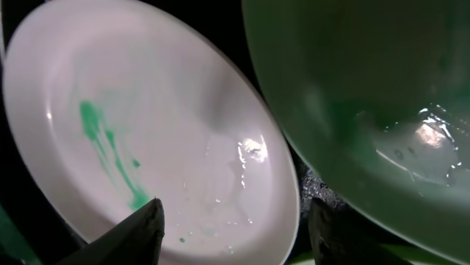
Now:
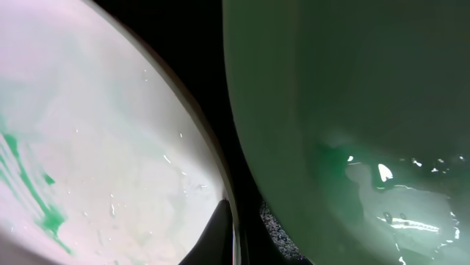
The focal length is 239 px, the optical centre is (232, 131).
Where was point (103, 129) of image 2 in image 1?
[174, 104]
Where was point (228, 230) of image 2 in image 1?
on the gripper
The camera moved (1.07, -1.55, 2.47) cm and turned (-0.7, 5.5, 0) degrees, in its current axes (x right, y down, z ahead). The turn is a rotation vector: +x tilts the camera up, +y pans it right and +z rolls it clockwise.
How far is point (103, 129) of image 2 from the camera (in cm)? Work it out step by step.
Same point in image 1: (174, 104)
Lens distortion: small
Corrected for the turn = (174, 104) rotated by (0.7, -5.5, 0) degrees = (149, 100)
Shift in x = 149 - 103 = 46 px
Pixels from centre = 149 - 232 = -83 px
Depth = (focal length * move right - pixels from centre * move ahead) / shift = (239 * 1.07 - (-83) * 2.47) / 46 = (255.73 - (-205.01)) / 46 = 460.74 / 46 = 10.0 cm
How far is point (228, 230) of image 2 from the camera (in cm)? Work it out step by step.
Same point in image 1: it moves with the camera, so can't triangulate
Depth ~ 7.0 cm
